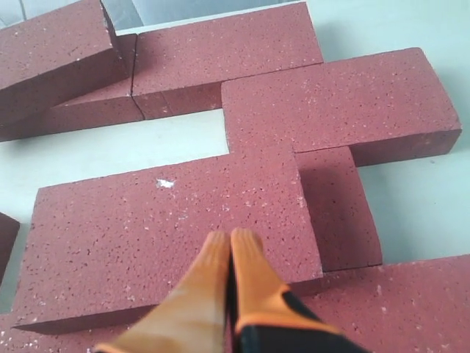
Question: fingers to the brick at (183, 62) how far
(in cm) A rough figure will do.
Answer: Approximately 39 cm.

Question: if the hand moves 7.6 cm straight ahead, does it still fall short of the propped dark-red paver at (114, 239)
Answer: Yes.

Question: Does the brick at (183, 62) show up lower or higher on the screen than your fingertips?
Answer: Higher.

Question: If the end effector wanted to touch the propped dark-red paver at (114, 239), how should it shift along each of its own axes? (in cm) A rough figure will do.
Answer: Left: 9 cm / down: 9 cm / forward: 16 cm.

